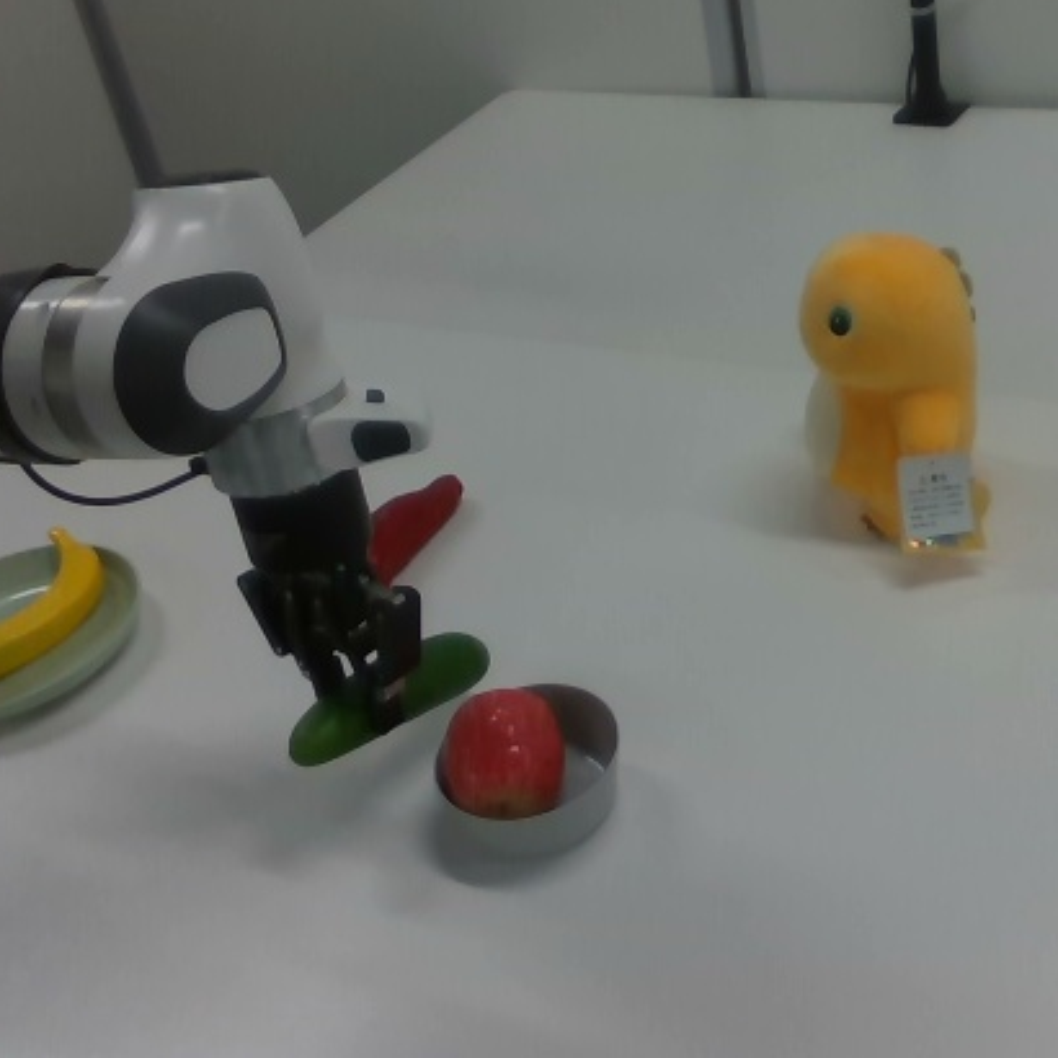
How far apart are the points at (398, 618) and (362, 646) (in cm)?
4.4
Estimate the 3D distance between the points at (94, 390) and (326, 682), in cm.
29.8
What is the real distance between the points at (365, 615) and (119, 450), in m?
0.21
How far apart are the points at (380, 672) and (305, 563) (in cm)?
8.3
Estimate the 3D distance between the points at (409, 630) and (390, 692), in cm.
5.5
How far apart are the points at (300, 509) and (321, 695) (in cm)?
15.6
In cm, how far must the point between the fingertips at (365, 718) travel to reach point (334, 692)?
2.7
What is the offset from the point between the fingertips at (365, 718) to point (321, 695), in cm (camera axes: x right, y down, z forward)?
-2.7, -1.5, -0.2
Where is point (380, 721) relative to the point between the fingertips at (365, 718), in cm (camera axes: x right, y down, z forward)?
1.6, -0.4, -2.9
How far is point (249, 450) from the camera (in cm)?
87.6
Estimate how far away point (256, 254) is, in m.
0.84
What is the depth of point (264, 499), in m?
0.92
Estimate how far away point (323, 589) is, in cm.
94.2
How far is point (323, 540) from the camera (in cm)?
91.2
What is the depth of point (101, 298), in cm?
78.0
